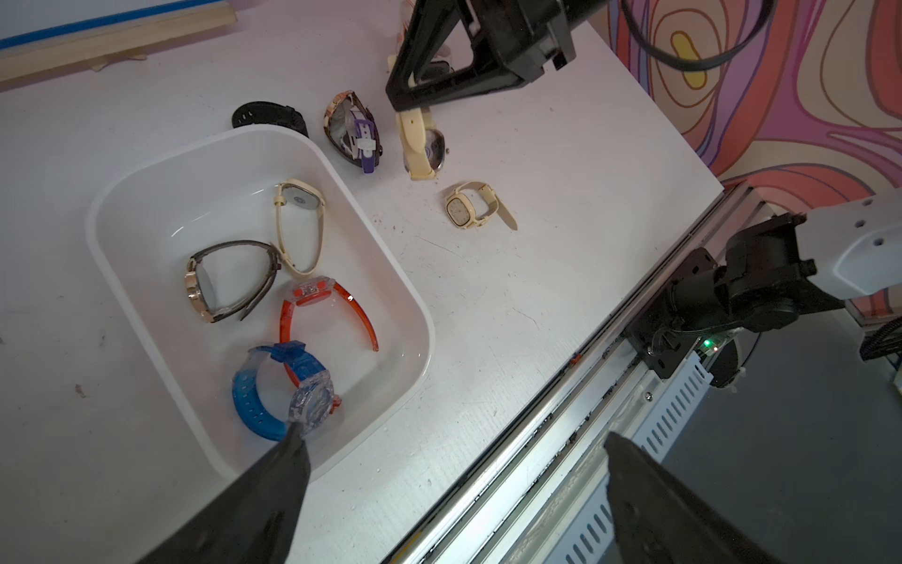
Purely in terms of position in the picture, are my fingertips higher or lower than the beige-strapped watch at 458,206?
lower
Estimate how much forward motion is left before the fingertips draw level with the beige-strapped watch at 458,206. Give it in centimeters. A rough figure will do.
29
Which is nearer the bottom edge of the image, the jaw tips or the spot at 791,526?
the spot at 791,526
